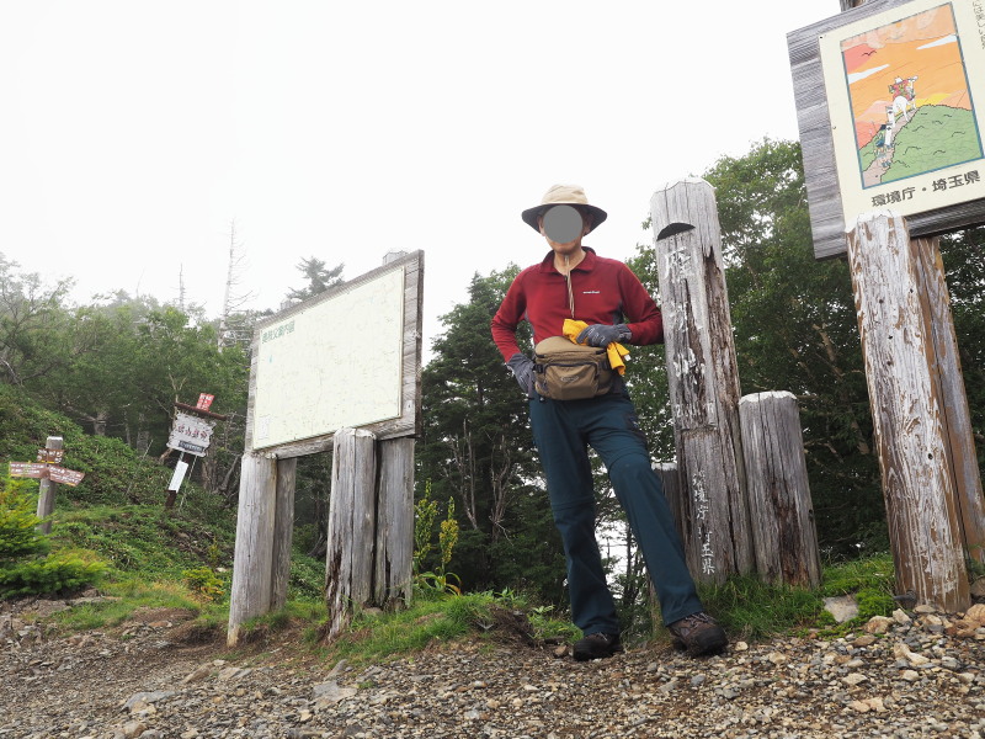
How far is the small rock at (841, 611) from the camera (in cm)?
299.3
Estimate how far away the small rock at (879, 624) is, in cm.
274.8
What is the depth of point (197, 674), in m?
4.68
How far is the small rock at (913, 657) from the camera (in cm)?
250.8
